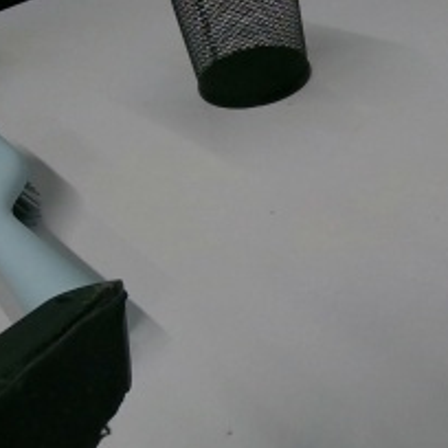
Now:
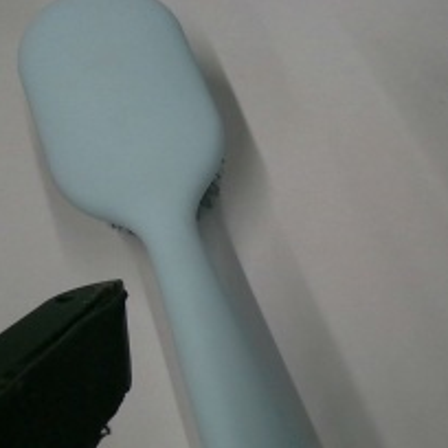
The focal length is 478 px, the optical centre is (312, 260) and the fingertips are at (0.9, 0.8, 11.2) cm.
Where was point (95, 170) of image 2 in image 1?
out of view
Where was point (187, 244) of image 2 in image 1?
[9, 225]
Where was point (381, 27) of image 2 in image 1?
[144, 95]
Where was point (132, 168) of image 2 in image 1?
out of view
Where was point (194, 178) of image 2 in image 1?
[3, 185]
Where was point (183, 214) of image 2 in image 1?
out of view
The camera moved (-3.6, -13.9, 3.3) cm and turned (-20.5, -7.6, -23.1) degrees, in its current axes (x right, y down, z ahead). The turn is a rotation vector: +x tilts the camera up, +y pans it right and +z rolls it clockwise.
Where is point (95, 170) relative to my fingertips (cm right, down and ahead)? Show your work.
Match in image 1: out of view, so can't triangulate
Depth by eye ≈ 18.1 cm
Right of the camera = (x - centre x) × depth / focal length = (95 - 312) × 18.1 / 478 = -8.2 cm
Down from the camera = (y - centre y) × depth / focal length = (170 - 260) × 18.1 / 478 = -3.4 cm
Offset = (right, down, depth) - fingertips = (-8.2, -3.4, 18.1) - (0.9, 0.8, 11.2) = (-9.1, -4.2, 6.9) cm
Would the fingertips close on that exact spot? no
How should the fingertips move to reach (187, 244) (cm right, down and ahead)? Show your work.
Match in image 1: (9, 225)
Lens distortion: small
Corrected for the turn = (9, 225) rotated by (20.5, 7.6, 23.1) degrees = (131, -63)
Parallax in y = -63 - 244 = -307 px
Pixels from centre = -63 - 260 = -323 px
Depth = (focal length × move down - pixels from centre × move ahead) / parallax = (478 × (-13.9) - (-323) × 3.3) / (-307) = (-6644.2 - (-1065.9)) / (-307) = -5578.3 / (-307) = 18.2 cm
Right of the camera = (x - centre x) × depth / focal length = (187 - 312) × 18.2 / 478 = -4.8 cm
Down from the camera = (y - centre y) × depth / focal length = (244 - 260) × 18.2 / 478 = -0.6 cm
Offset = (right, down, depth) - fingertips = (-4.8, -0.6, 18.2) - (0.9, 0.8, 11.2) = (-5.7, -1.4, 7.0) cm
Would the fingertips close on that exact spot? no
